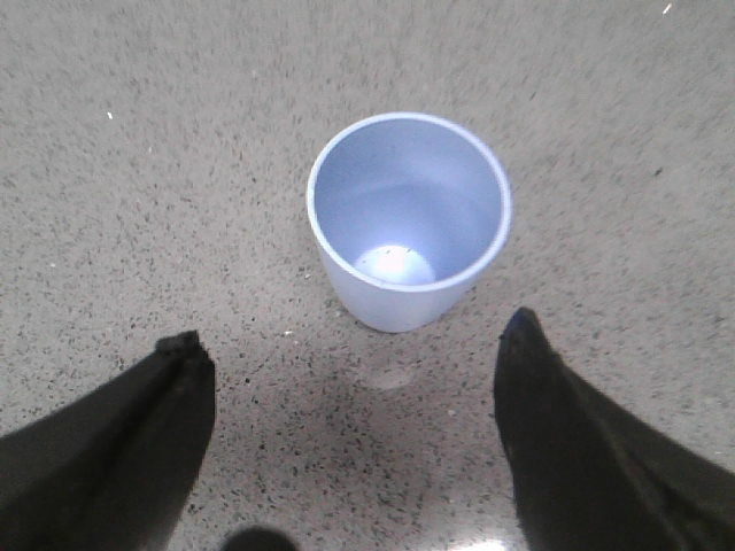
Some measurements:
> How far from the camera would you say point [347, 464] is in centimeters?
roughly 27.6 centimetres
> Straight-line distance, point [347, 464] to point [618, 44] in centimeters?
roughly 32.7 centimetres
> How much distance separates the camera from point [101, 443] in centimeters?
roughly 7.3 centimetres
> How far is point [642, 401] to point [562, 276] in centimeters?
roughly 7.5 centimetres
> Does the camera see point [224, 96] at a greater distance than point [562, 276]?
yes
